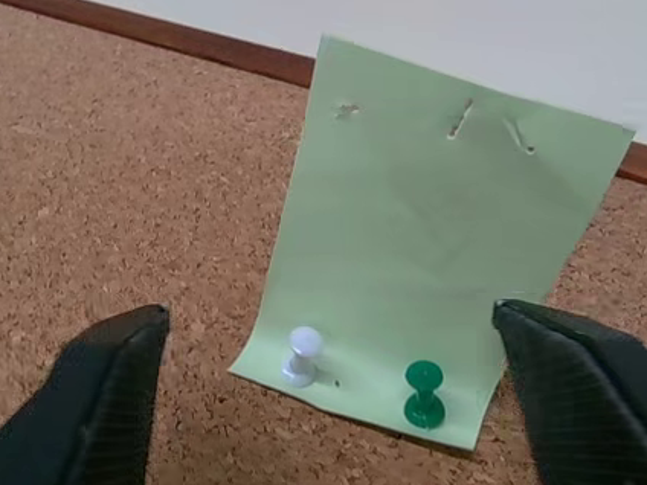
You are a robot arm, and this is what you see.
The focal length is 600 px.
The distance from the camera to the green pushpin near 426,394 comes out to 4.5 in.
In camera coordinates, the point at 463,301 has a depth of 4.6 in.
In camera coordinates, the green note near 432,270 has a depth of 4.6 in.
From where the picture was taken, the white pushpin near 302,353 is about 4.6 in away.
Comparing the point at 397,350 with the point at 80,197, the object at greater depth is the point at 80,197.
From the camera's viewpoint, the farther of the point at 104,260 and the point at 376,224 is the point at 104,260.
